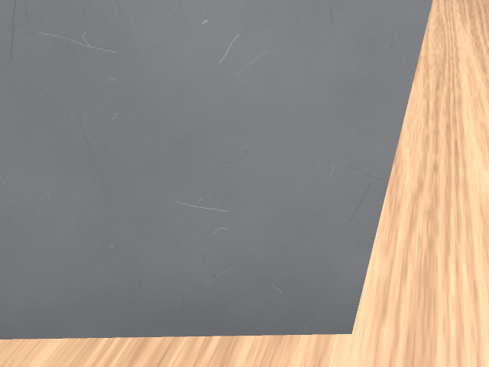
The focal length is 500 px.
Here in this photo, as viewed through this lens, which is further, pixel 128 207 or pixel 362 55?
pixel 128 207

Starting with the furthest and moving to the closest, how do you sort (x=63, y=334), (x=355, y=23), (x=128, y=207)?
1. (x=63, y=334)
2. (x=128, y=207)
3. (x=355, y=23)

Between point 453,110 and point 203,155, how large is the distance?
31.5 centimetres

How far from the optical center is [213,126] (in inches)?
5.87

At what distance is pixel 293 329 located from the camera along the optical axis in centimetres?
20.0

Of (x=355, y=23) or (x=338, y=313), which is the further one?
(x=338, y=313)

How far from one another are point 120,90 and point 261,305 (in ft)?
0.323

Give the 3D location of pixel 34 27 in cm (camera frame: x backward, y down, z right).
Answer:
(-13.1, -4.1, -5.5)

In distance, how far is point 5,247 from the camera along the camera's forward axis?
0.554ft

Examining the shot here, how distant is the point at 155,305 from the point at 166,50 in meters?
0.099

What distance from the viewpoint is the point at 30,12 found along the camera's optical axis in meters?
0.128

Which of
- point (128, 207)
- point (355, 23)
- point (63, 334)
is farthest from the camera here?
point (63, 334)

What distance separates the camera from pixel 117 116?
0.146 metres

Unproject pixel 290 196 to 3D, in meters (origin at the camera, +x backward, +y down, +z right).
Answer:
(-0.165, 0.004, 0.015)

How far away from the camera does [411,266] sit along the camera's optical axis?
0.790 ft

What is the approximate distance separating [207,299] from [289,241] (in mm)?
40

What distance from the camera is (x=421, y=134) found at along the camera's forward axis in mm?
365

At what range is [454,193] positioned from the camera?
0.299m

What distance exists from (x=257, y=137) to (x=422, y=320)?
0.389ft

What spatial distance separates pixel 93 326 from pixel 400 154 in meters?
0.231

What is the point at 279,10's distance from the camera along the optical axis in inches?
5.20

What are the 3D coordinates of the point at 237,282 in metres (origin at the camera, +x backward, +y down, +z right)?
(-0.184, 0.037, -0.003)
